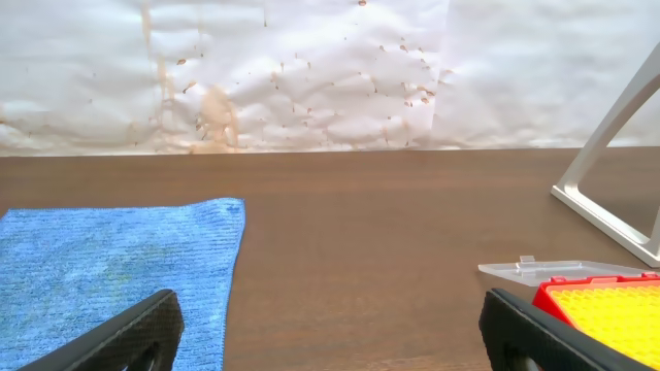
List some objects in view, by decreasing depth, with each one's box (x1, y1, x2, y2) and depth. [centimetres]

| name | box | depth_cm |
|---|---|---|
| white metal stand | [551, 44, 660, 268] | 39.3 |
| blue cloth | [0, 199, 245, 370] | 33.2 |
| red and yellow box | [533, 273, 660, 370] | 23.9 |

